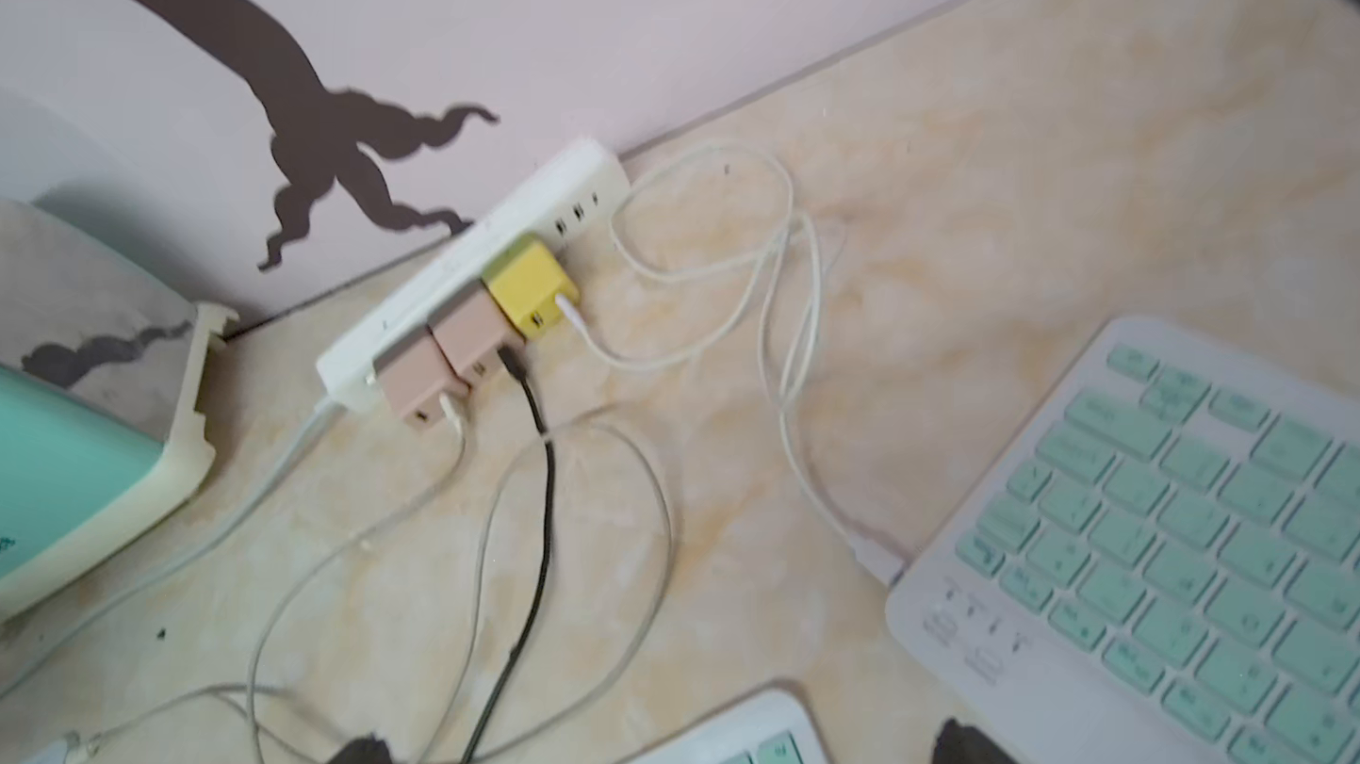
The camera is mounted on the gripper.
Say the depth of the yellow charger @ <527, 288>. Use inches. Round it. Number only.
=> 15
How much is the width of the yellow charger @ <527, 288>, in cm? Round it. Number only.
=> 4
